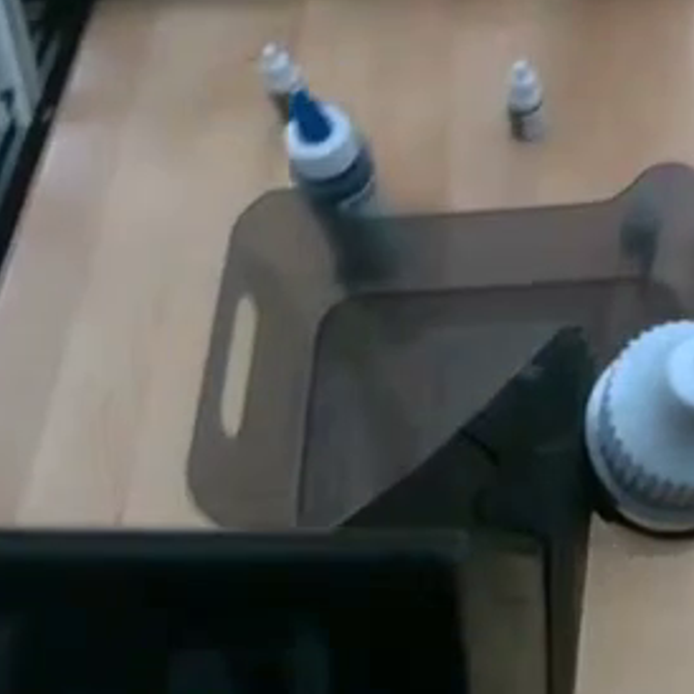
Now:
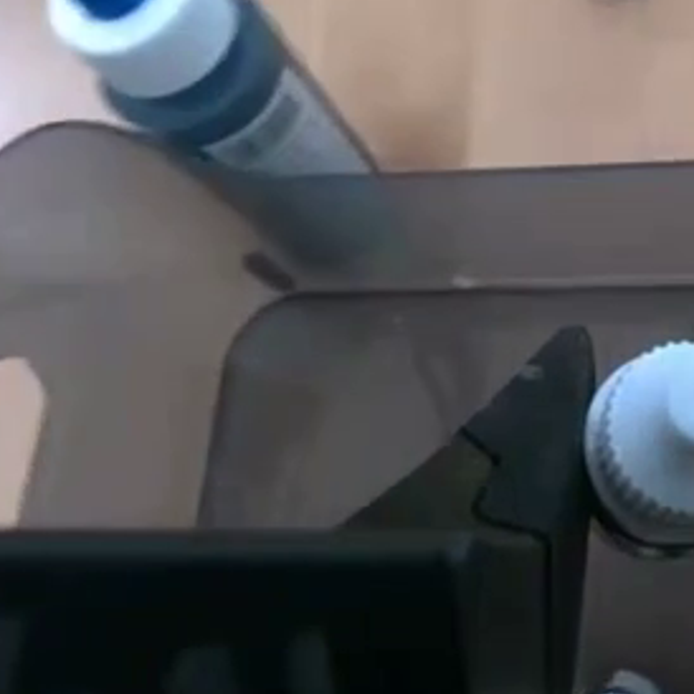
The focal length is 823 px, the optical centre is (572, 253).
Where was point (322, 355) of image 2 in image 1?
[370, 327]
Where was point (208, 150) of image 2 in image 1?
[339, 206]
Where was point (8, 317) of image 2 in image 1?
[246, 278]
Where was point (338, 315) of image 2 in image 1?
[378, 306]
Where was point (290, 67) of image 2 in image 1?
[373, 169]
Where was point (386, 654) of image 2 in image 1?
on the gripper
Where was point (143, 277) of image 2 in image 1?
[292, 272]
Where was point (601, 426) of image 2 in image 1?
on the gripper
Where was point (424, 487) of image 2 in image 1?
on the gripper
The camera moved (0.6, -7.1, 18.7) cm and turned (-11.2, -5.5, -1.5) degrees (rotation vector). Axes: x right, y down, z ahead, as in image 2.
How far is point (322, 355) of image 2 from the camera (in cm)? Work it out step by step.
Same point in image 1: (370, 327)
Lens distortion: small
Without the rotation = (370, 327) rotated by (11.2, 5.5, 1.5) degrees = (452, 161)
Shift in y = 161 - 355 = -194 px
Pixels from centre = 161 - 253 = -92 px
Depth = (focal length * move down - pixels from centre * move ahead) / shift = (823 * (-7.1) - (-92) * 18.7) / (-194) = (-5843.3 - (-1720.4)) / (-194) = -4122.9 / (-194) = 21.3 cm
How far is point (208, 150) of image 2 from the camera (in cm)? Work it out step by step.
Same point in image 1: (339, 206)
Lens distortion: small
Without the rotation = (339, 206) rotated by (11.2, 5.5, 1.5) degrees = (420, 38)
Shift in x = 420 - 208 = 212 px
Pixels from centre = 420 - 572 = -152 px
Depth = (focal length * move right - pixels from centre * move ahead) / shift = (823 * 0.6 - (-152) * 18.7) / 212 = (493.8 - (-2842.4)) / 212 = 3336.2 / 212 = 15.7 cm
